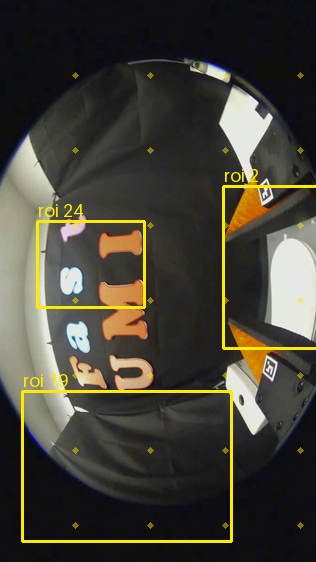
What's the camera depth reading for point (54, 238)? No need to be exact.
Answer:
Estimated at 100 cm.
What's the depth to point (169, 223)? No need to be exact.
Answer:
98 cm or so.
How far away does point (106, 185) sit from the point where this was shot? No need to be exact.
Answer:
Around 94 cm.
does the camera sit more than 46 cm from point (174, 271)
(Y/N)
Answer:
Y
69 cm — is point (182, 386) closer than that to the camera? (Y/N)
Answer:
N
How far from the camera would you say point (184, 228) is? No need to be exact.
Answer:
Close to 99 cm.
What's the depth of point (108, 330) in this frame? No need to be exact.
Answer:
Its depth is about 96 cm.
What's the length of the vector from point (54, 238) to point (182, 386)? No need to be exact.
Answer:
~180 cm
